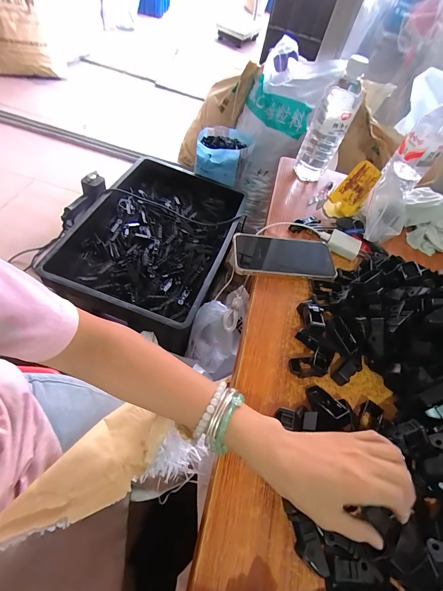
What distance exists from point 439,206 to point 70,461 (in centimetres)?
71.4

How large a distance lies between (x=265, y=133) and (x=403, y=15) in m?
1.265

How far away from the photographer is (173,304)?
0.810m

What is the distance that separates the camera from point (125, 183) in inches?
40.47

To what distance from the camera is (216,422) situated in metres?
0.288

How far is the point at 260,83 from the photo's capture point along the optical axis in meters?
1.029

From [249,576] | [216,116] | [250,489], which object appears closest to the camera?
[249,576]

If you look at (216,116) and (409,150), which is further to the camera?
(216,116)

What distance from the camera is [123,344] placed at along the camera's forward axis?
29.6 centimetres

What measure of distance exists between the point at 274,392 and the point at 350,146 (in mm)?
1115

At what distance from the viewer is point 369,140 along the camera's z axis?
103.3 centimetres

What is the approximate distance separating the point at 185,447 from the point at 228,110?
1.203m

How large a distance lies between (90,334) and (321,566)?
0.297 m

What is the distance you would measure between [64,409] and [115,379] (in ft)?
0.630

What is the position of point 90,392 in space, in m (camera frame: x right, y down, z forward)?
(-0.209, 0.155, 0.476)

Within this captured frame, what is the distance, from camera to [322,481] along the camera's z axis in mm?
239

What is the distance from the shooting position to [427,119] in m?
0.503

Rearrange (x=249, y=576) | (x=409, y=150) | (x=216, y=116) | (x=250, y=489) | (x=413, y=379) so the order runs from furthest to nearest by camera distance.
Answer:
(x=216, y=116), (x=409, y=150), (x=413, y=379), (x=250, y=489), (x=249, y=576)

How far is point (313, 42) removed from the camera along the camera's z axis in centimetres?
193.0

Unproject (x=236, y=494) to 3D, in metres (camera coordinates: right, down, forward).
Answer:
(0.015, 0.200, 0.300)

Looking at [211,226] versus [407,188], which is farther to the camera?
[211,226]

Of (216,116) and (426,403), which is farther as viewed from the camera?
(216,116)

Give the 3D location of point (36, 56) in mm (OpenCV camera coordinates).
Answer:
(-1011, -1306, 1627)
